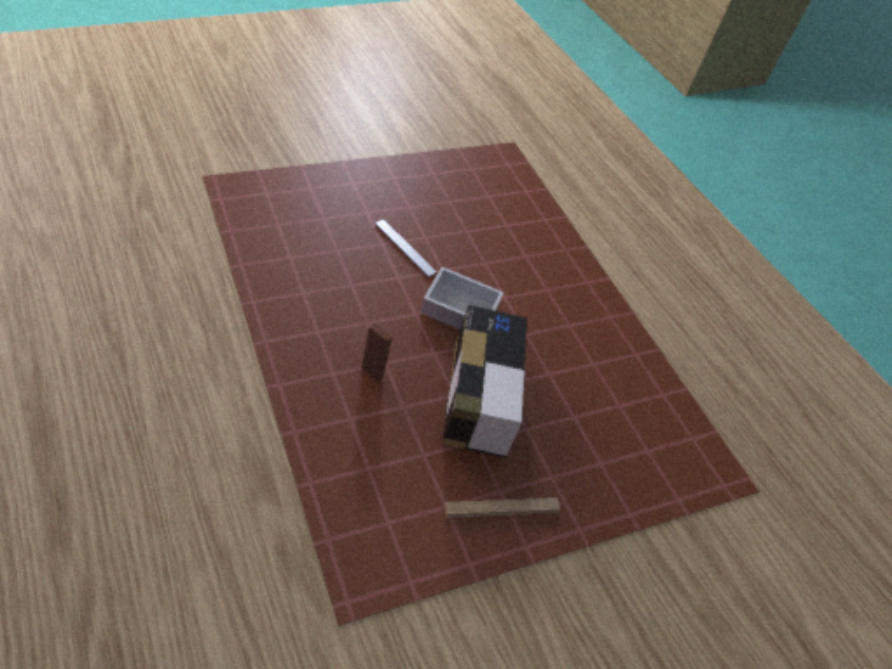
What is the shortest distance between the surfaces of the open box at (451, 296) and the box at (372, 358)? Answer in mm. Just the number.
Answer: 96
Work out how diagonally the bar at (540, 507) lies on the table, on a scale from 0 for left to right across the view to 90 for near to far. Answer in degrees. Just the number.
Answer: 9
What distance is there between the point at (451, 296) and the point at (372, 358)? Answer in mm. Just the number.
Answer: 149
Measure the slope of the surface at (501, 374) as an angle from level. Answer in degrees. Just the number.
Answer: 0
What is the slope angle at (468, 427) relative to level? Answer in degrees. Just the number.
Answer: 90
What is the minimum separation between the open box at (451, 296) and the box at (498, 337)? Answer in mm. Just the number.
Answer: 11
